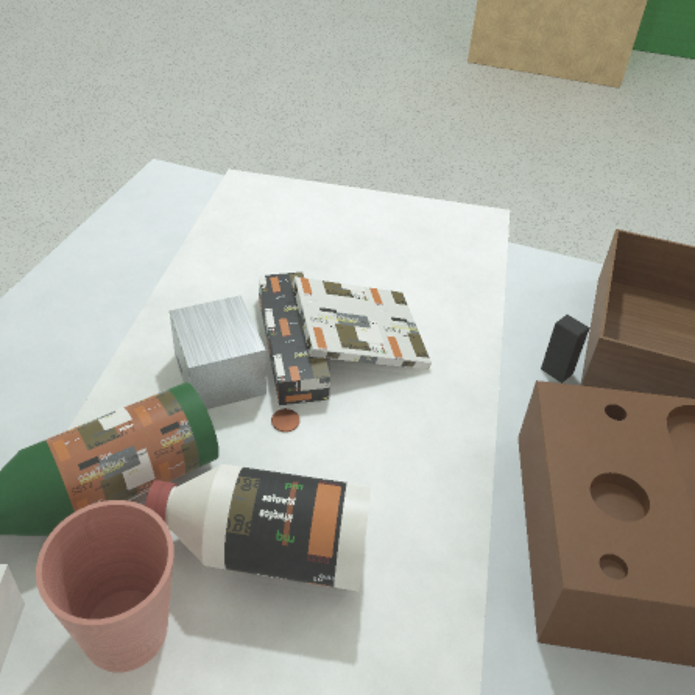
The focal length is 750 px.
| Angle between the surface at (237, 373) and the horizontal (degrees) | 90 |
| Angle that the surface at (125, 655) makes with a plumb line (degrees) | 8 |
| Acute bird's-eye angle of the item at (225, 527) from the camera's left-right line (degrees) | 7 |
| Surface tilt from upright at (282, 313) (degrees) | 90 |
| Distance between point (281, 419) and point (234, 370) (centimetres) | 5 |
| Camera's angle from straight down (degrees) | 45 |
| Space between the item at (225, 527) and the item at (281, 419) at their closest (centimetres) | 7 |
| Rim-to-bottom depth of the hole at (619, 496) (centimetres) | 1 |
